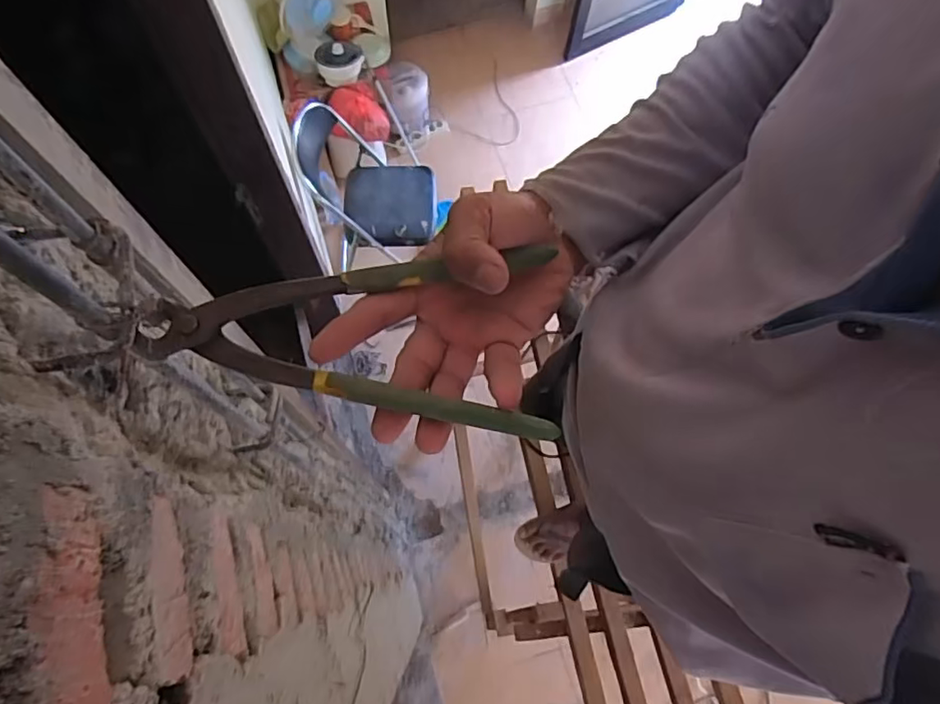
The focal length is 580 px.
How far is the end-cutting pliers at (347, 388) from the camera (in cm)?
30.6
